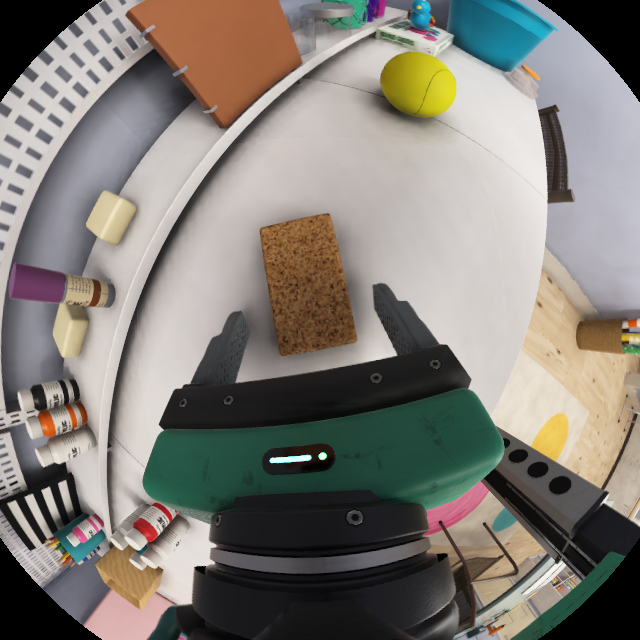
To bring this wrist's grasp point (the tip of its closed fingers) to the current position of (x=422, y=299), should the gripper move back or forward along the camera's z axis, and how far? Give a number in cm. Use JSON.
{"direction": "forward", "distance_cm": 3.8}

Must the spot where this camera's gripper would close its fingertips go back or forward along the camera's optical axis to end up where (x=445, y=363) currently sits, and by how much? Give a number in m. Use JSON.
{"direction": "back", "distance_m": 0.095}

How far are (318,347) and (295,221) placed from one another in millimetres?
105

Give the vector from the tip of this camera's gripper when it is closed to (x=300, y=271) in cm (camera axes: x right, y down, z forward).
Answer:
(-0.7, -3.0, 1.5)

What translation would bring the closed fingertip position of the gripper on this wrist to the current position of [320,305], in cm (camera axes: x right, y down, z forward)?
(0.9, -0.3, 1.4)

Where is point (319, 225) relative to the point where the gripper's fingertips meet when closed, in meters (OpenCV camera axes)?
(0.008, -0.070, 0.016)

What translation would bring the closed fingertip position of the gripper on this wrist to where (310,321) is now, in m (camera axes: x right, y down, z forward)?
(0.001, 0.009, 0.014)

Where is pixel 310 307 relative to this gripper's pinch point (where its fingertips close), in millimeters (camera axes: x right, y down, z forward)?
(1, -2, 14)

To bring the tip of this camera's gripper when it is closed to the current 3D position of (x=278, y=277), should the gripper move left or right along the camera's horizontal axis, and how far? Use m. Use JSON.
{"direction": "left", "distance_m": 0.025}

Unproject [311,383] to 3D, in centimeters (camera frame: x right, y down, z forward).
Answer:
(-0.3, 2.1, 7.5)

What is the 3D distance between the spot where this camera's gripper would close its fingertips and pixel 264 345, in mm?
69

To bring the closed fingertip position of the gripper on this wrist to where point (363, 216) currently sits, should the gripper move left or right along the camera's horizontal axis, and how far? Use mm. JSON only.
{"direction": "right", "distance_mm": 50}

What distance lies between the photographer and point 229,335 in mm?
135

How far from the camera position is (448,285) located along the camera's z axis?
0.202 m

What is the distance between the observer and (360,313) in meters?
0.205

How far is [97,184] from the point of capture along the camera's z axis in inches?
6.43

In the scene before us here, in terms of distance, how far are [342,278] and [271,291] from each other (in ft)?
0.186

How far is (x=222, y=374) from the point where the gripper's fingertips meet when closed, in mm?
76

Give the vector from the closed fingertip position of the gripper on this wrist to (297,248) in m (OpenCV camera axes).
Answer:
(-0.010, -0.050, 0.016)
